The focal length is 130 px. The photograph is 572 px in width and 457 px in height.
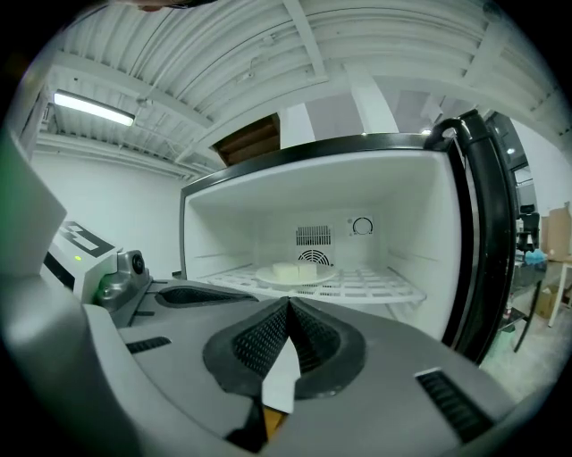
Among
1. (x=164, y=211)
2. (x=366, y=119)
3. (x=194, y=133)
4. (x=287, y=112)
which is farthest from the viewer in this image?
(x=164, y=211)

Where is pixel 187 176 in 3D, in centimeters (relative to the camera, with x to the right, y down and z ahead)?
(-271.1, -150.9, 307.7)

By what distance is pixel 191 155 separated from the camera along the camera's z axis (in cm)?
252.2

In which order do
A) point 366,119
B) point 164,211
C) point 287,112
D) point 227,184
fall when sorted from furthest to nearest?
point 164,211 > point 287,112 > point 366,119 > point 227,184

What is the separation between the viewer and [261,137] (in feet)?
7.34

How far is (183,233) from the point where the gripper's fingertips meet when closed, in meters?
0.23

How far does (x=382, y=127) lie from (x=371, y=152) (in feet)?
4.42

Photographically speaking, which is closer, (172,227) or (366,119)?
(366,119)

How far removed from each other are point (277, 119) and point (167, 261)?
13.528ft

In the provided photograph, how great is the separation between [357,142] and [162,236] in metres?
4.21

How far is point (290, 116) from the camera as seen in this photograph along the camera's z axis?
63.83 inches

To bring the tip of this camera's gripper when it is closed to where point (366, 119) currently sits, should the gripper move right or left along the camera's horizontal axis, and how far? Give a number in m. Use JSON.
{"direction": "right", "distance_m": 0.841}

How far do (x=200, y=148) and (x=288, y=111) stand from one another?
187.8 centimetres

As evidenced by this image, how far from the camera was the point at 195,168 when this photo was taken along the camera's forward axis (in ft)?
9.46

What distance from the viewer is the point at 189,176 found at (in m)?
3.10

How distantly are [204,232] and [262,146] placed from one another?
108.15 inches

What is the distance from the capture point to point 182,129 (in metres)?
1.88

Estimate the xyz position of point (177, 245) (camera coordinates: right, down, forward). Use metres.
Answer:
(-2.991, 0.414, 3.126)

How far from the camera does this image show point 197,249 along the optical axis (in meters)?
0.24

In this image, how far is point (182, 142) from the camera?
87.36 inches

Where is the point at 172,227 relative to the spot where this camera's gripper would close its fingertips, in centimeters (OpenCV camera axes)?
(-305.1, -15.6, 292.3)

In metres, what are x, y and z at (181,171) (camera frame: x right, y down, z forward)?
(-2.660, -1.519, 2.785)

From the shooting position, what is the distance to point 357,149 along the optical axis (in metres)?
0.12

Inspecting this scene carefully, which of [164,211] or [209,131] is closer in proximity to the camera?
[209,131]

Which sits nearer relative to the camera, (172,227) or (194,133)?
(194,133)

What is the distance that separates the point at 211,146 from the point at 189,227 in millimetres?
3012
